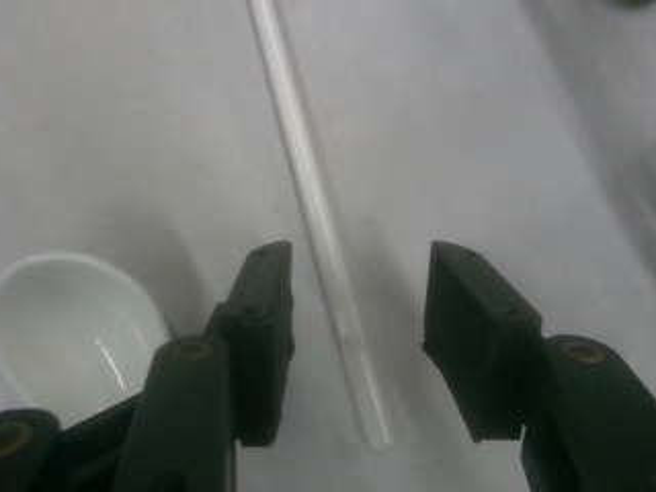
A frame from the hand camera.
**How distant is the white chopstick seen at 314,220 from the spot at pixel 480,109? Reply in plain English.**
distance from the spot at pixel 480,109 to the white chopstick seen at 314,220 is roughly 0.057 meters

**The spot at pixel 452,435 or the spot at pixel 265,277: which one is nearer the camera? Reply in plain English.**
From the camera's viewpoint, the closer of the spot at pixel 452,435 and the spot at pixel 265,277 is the spot at pixel 265,277.

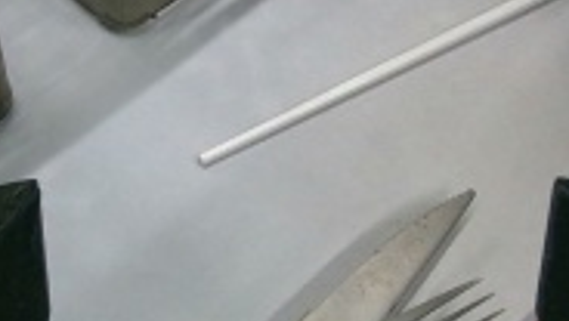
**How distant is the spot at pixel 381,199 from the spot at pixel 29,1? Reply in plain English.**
distance from the spot at pixel 29,1 to the spot at pixel 381,199 is roughly 0.150 meters

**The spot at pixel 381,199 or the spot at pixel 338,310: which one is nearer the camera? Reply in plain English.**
From the camera's viewpoint, the closer of the spot at pixel 381,199 and the spot at pixel 338,310 is the spot at pixel 338,310.

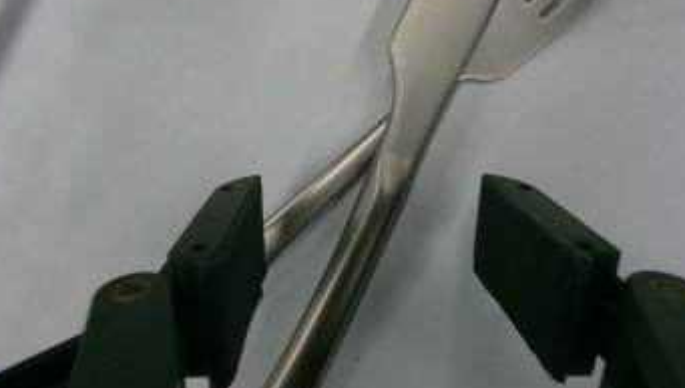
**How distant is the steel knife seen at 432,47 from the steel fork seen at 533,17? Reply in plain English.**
distance from the steel fork seen at 533,17 to the steel knife seen at 432,47 is roughly 0.029 meters

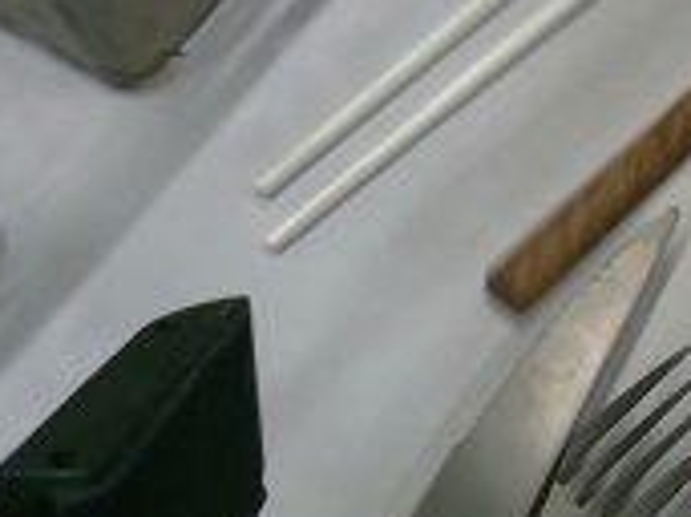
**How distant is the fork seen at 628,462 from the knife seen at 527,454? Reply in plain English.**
distance from the knife seen at 527,454 to the fork seen at 628,462 is roughly 0.022 meters

